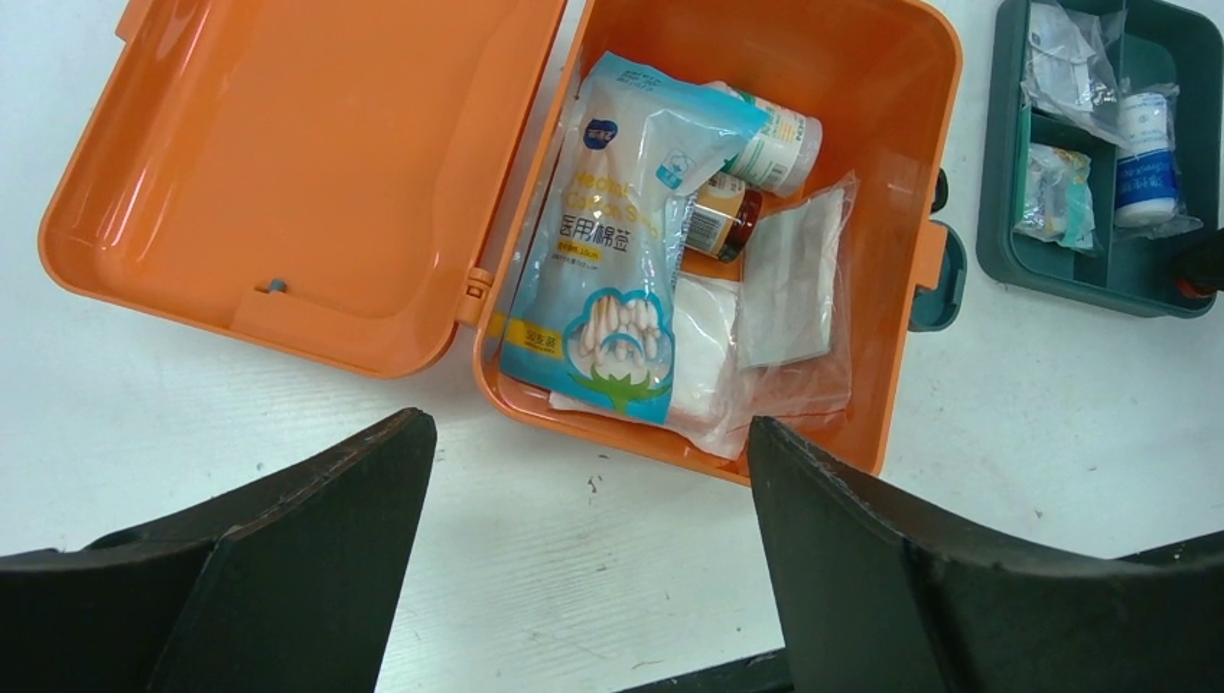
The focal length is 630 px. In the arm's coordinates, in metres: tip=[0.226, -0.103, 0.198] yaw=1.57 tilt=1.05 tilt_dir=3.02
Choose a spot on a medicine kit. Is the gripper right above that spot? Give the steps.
Medicine kit: pixel (290, 208)
Spot straight below the gripper: (531, 438)
Gap right in the picture ≈ -0.102 m
Gap up in the picture ≈ 0.086 m
Picture right, in the arm's axes = (cos(yaw), sin(yaw)) = (cos(1.57), sin(1.57)) = (0.001, 1.000)
Picture up, in the arm's axes = (-sin(yaw), cos(yaw)) = (-1.000, 0.001)
Move = gap right · picture right + gap up · picture up = -0.102 · (0.001, 1.000) + 0.086 · (-1.000, 0.001) = (-0.086, -0.102) m
Target = tip + move = (0.226, -0.103) + (-0.086, -0.102) = (0.140, -0.205) m
Distance to move = √((-0.086)² + (-0.102)²) = 0.133 m
Lined up (within 0.02 m)? 0.133 ≥ 0.02, so no
